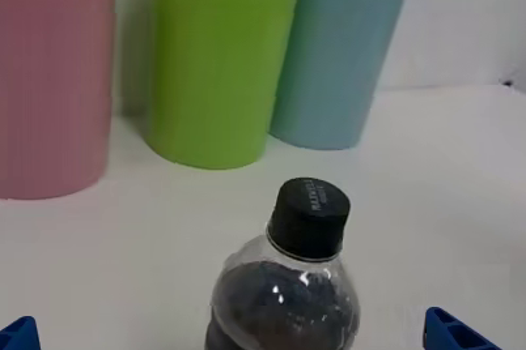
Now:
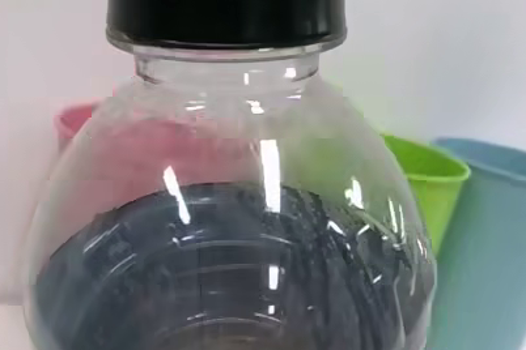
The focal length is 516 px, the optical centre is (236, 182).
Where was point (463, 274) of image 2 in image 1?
[313, 63]
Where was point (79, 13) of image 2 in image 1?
out of view
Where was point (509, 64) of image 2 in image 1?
out of view
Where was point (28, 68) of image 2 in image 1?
out of view
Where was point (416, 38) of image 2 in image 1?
out of view
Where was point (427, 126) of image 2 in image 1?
out of view
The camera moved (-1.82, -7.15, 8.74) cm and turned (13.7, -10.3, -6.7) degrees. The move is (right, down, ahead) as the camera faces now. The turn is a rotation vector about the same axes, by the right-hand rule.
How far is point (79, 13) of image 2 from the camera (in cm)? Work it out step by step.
In image 1: out of view, so can't triangulate
Depth by eye ≈ 44.9 cm
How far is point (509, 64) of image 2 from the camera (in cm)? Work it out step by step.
In image 1: out of view, so can't triangulate
Depth by eye ≈ 59.1 cm
